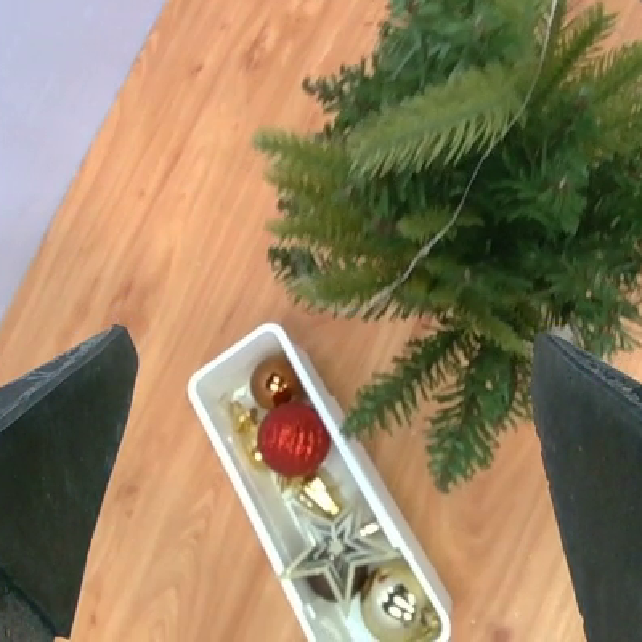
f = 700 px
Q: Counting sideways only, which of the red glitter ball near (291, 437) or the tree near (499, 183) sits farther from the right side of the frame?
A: The red glitter ball
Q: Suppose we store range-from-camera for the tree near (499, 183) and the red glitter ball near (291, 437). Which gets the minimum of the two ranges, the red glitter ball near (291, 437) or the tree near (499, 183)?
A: The tree
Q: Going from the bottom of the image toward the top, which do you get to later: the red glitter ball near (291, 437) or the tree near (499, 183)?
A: The tree
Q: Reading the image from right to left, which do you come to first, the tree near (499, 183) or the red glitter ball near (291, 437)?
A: The tree
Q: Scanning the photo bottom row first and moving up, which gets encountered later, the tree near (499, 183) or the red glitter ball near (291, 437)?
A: The tree
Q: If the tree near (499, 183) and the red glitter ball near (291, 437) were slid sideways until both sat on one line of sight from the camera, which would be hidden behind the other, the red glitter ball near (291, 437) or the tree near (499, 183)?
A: The red glitter ball
